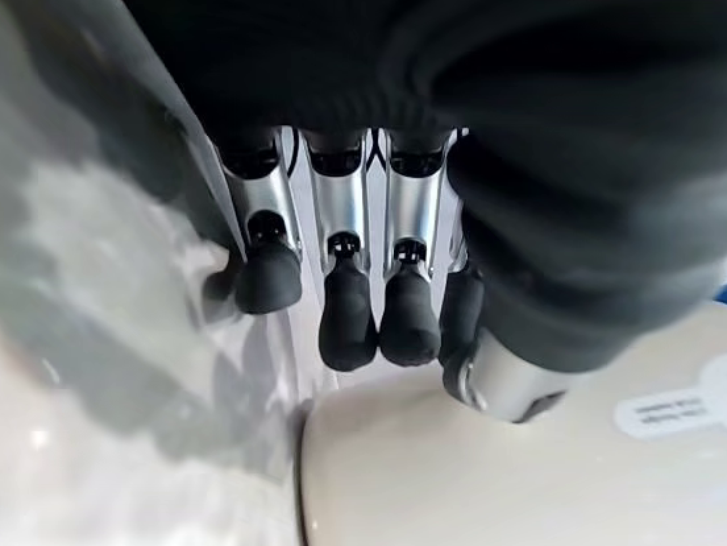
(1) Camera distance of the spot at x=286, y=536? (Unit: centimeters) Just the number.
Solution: 12.6
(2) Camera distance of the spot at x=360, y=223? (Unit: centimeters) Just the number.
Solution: 14.6
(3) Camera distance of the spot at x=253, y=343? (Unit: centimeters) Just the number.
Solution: 13.2
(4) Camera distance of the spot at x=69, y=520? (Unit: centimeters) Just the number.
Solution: 5.3
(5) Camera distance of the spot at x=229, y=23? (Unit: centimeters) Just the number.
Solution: 6.9
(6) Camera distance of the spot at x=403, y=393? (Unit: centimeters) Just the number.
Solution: 15.2
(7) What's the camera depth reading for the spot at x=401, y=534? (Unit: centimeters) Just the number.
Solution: 13.0
